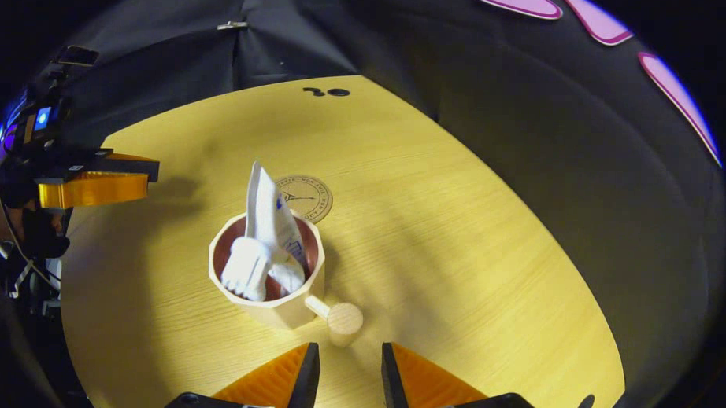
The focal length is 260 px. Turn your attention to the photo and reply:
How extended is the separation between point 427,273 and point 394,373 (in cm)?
14.5

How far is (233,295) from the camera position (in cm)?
11.9

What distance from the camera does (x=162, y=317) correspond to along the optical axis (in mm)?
166

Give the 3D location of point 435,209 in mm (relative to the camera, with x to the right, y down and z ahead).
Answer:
(87, 6, 293)

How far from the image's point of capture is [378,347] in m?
0.178

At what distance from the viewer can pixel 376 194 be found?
302mm

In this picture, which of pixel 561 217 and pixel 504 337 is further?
pixel 561 217

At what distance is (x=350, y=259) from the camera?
0.776 feet

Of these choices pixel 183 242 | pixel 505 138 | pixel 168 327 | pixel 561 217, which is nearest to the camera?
pixel 168 327

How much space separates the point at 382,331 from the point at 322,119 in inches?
15.45

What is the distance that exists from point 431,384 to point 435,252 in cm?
17.7

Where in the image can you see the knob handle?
(343,317)

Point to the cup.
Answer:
(273,302)

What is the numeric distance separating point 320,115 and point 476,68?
11.29 inches

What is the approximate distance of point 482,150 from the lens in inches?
14.39

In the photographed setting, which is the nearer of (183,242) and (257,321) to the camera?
(257,321)

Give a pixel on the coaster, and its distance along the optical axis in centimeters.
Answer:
(308, 196), 29.2 centimeters

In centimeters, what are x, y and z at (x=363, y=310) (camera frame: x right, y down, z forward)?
(0.1, 10.4, 20.1)

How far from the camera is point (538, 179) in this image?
0.278 meters

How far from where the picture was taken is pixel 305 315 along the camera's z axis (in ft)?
0.547
